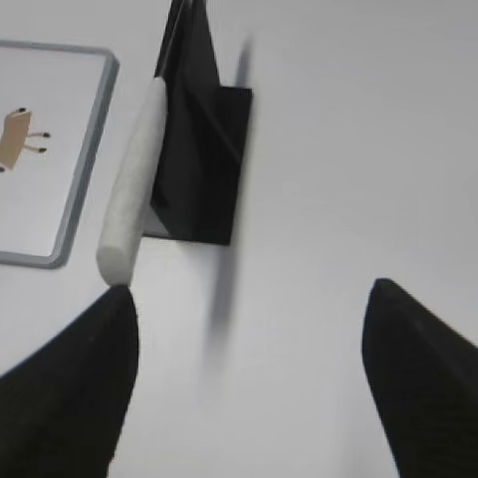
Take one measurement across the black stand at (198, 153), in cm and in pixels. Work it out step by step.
True span ≈ 16.4 cm
Edge pixels: (191, 240), (209, 31)
Apparent span = √((209 - 191)² + (240 - 31)²) = 210 px
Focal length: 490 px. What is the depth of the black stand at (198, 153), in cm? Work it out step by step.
Distance from the camera = focal length · true span / apparent span = 490 · 16.4 / 210 = 38.3 cm
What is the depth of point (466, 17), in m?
0.470
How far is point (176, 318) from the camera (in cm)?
38.1
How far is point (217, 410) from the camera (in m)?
0.357
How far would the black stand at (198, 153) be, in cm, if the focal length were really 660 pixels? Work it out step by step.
Distance from the camera = focal length · true span / apparent span = 660 · 16.4 / 210 = 51.5 cm
